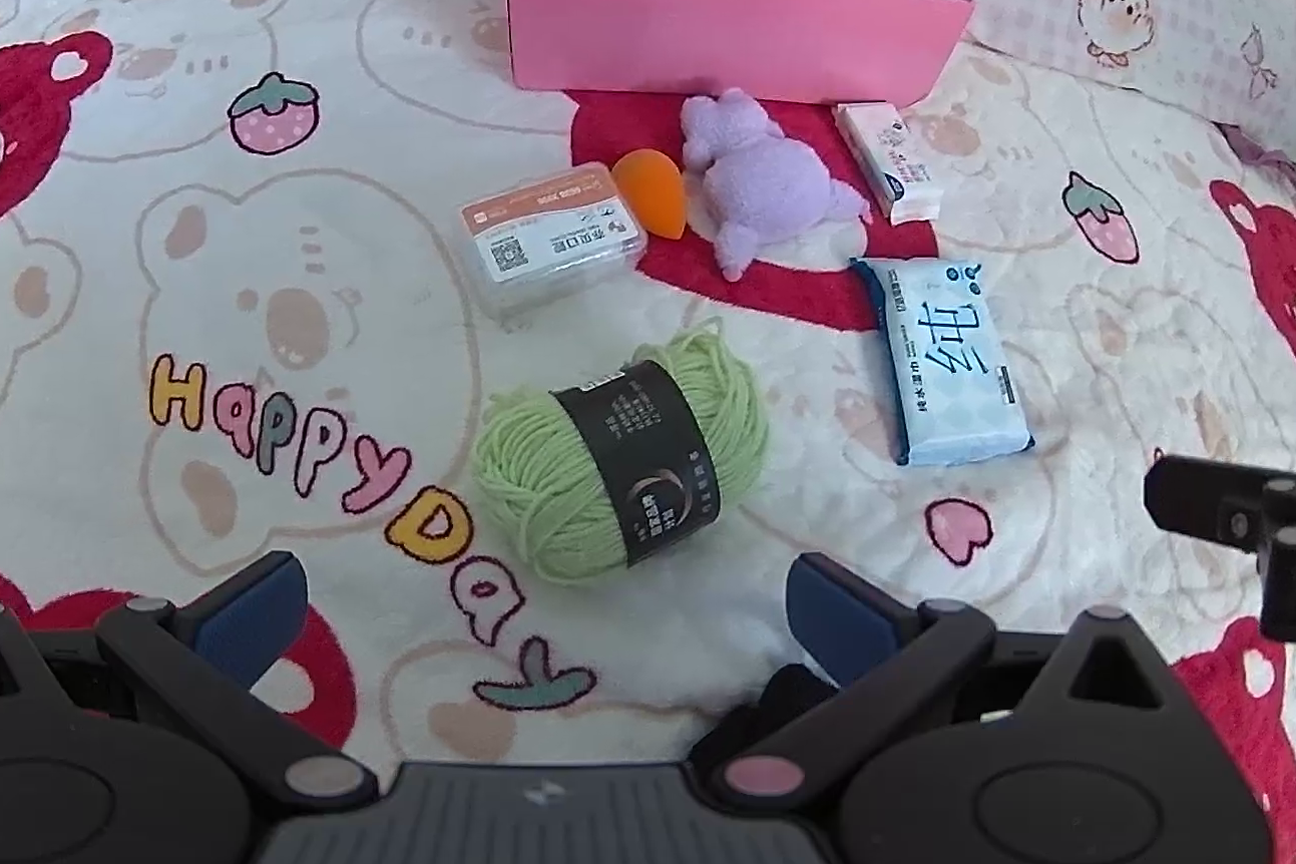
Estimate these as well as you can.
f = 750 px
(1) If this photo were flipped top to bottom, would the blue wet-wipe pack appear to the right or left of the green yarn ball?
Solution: right
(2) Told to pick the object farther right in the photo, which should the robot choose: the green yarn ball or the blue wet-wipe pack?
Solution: the blue wet-wipe pack
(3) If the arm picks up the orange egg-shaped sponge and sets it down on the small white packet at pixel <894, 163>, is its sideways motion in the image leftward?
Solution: no
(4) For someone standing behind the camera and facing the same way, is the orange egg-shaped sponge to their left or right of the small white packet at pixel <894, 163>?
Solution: left
